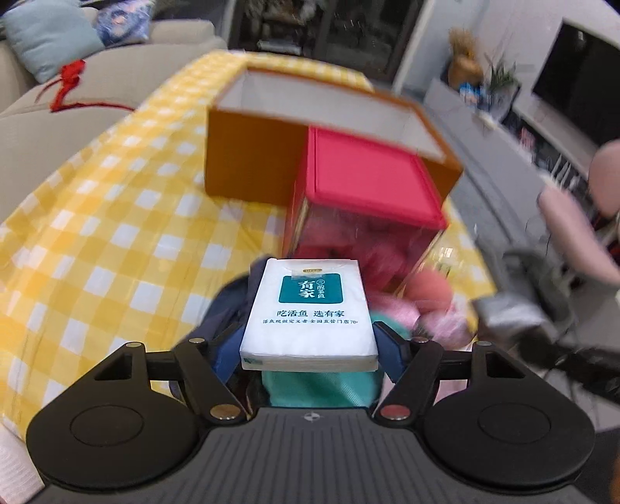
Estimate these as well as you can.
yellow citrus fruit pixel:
no yellow citrus fruit in this image
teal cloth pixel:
x=317, y=388
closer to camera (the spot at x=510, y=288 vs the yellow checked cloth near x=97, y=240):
the yellow checked cloth near x=97, y=240
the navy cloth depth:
22 cm
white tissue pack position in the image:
x=308, y=310
